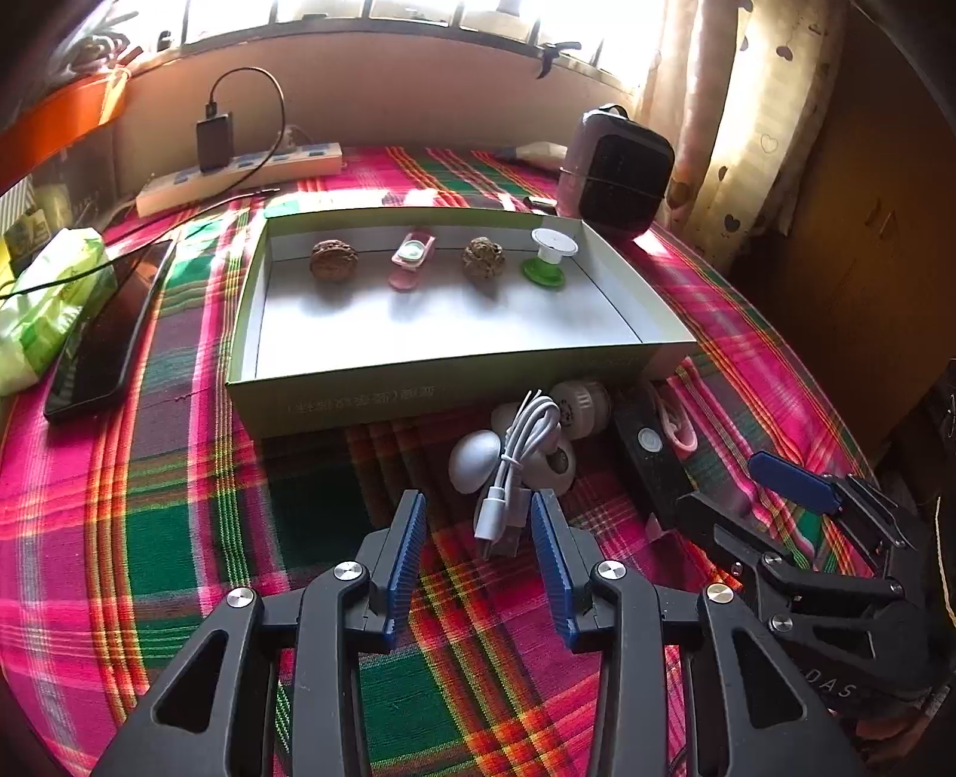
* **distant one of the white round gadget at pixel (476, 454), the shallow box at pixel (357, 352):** shallow box
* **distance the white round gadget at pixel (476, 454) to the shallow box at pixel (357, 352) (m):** 0.086
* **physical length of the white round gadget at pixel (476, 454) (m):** 0.024
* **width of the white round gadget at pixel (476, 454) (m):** 0.017
